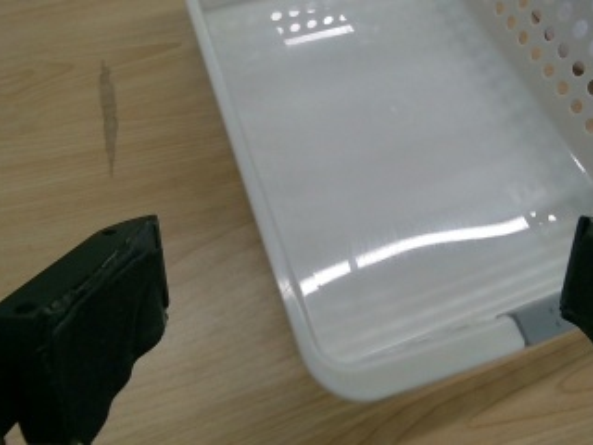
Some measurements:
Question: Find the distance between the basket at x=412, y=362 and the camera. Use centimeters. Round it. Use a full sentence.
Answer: Relative to the camera, the basket at x=412, y=362 sits at a depth of 12 cm.

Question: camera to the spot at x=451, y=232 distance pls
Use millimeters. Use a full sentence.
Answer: In this image, the depth of the spot at x=451, y=232 is roughly 217 mm.

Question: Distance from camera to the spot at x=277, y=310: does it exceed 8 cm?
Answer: Yes.

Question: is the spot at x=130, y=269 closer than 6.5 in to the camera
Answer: Yes.

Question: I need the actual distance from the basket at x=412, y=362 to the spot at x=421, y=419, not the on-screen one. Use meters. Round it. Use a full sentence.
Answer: From the basket at x=412, y=362 to the spot at x=421, y=419 it is 0.08 m.

